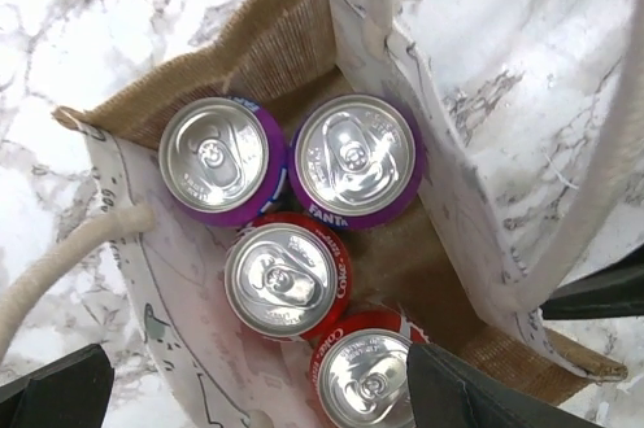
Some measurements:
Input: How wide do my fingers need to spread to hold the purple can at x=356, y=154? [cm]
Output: 5.6
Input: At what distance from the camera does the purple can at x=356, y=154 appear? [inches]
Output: 9.0
